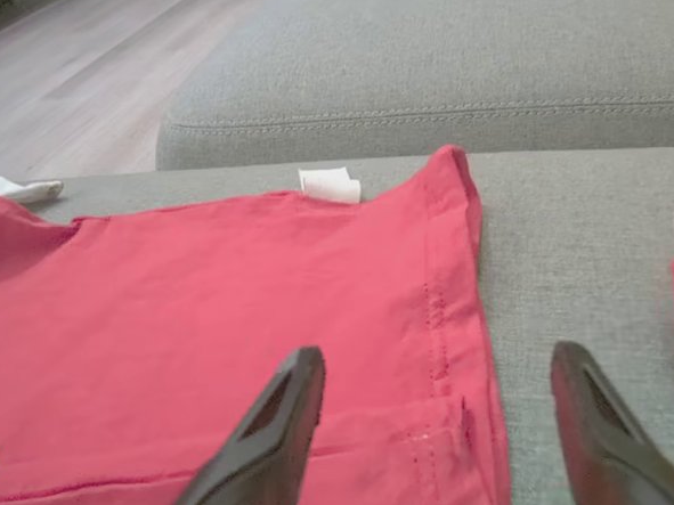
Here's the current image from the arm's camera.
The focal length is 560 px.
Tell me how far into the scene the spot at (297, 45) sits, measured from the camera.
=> The estimated depth of the spot at (297, 45) from the camera is 20.5 inches.
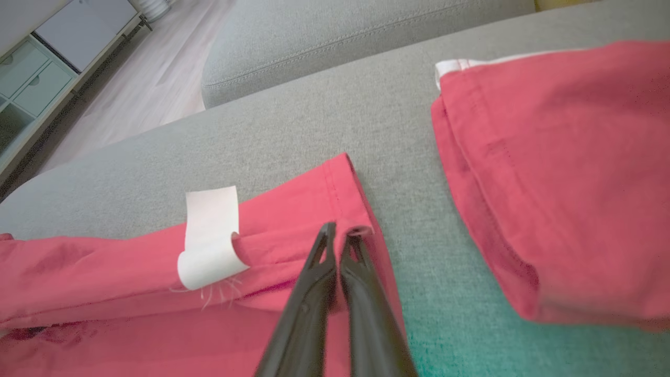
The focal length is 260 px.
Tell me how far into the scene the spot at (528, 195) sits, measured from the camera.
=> The estimated depth of the spot at (528, 195) from the camera is 3.8 inches.
